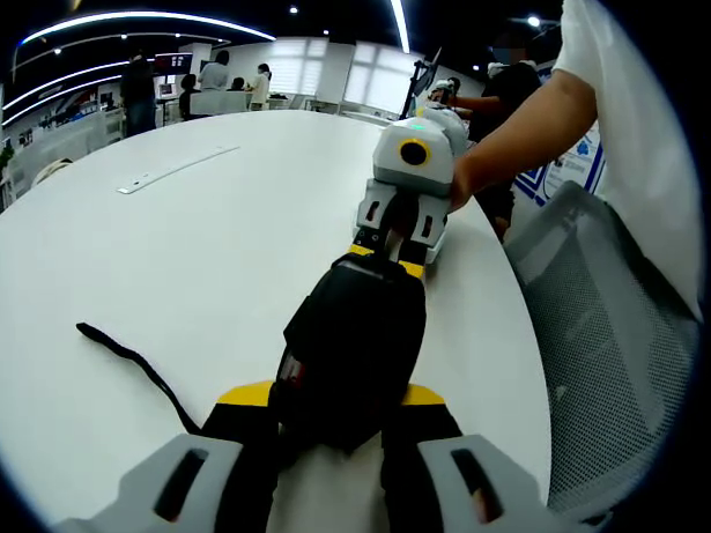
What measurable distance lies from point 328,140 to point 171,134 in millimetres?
518

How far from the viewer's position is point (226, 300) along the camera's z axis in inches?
6.24

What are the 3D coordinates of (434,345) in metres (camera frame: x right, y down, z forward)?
(0.062, 0.061, 0.176)

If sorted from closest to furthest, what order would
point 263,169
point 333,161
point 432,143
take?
point 432,143
point 263,169
point 333,161

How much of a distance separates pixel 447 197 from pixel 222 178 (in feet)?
1.023

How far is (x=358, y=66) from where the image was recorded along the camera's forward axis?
4.080 meters

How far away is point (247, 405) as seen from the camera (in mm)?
79

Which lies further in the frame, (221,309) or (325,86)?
(325,86)

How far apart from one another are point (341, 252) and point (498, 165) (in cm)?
24.9

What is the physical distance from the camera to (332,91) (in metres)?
4.411

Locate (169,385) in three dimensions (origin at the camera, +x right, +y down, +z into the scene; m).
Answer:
(-0.106, 0.068, 0.097)

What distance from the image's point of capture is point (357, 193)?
36.9cm

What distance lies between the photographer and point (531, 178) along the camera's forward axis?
6.348 feet

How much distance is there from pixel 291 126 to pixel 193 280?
823mm

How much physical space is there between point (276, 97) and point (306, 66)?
111.2 centimetres

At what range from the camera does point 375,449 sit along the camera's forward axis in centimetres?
10.7

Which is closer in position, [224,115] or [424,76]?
[224,115]

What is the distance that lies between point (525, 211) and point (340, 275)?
262.2 centimetres

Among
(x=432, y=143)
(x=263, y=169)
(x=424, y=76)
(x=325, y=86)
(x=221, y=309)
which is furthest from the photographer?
(x=325, y=86)

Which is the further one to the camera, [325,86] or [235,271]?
[325,86]

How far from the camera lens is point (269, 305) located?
0.166 meters

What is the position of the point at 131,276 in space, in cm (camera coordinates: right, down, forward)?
(-18.8, 0.7, 14.1)

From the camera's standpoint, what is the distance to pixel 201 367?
11.5 cm
